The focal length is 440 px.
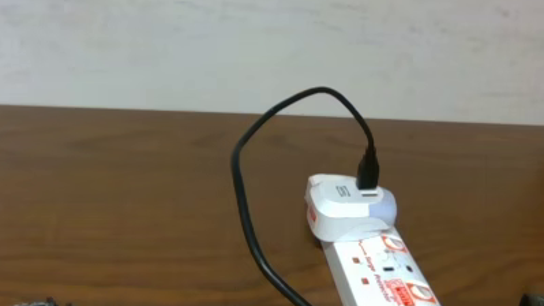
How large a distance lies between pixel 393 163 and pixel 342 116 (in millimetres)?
139

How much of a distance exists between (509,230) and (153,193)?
0.35m

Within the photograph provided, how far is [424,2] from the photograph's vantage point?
0.59 meters

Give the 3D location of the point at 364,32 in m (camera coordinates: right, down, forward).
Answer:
(0.124, -0.160, 0.599)

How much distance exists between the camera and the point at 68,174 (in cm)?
45.4

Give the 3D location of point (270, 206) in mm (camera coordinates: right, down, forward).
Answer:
(-1, 53, 430)

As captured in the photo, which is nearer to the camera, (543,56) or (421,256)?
(421,256)

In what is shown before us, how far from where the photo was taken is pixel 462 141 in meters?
0.62

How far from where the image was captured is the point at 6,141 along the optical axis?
50.5 cm

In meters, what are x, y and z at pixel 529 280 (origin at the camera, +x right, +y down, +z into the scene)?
(0.221, 0.109, 0.368)

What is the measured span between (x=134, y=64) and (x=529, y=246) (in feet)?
1.64

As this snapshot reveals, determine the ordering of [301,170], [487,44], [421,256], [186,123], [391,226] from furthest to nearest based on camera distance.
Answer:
[487,44], [186,123], [301,170], [421,256], [391,226]

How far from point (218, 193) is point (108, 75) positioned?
0.828 feet

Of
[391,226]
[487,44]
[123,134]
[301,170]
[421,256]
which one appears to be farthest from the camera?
[487,44]

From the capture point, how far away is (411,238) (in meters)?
0.41

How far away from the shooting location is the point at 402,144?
1.937 ft

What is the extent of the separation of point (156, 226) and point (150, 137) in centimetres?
18.0

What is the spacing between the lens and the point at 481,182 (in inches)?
20.31

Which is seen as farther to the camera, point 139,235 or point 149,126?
point 149,126

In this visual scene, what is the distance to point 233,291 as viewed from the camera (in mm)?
327

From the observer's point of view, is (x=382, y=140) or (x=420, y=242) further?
(x=382, y=140)

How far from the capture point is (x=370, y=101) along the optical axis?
648 mm

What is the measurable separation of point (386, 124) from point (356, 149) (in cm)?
11.1
